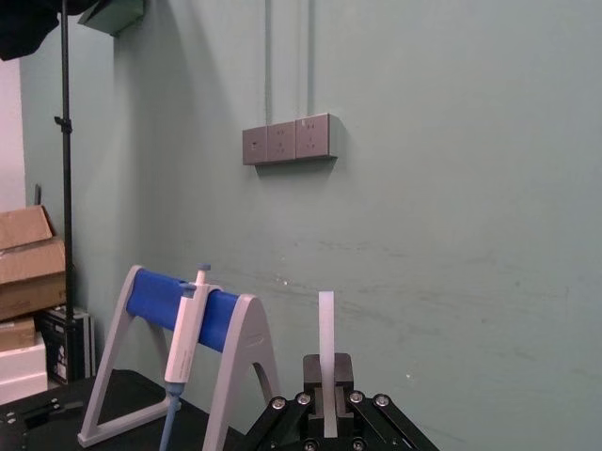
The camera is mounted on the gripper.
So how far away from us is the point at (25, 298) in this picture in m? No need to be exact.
Roughly 1.5 m.
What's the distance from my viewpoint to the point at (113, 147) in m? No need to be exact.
Roughly 1.4 m.
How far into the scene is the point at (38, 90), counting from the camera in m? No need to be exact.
Roughly 2.0 m.
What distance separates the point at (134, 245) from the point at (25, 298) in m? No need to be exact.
Roughly 0.6 m.
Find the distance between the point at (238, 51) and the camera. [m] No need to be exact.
Roughly 1.0 m.
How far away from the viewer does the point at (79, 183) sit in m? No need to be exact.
Roughly 1.6 m.
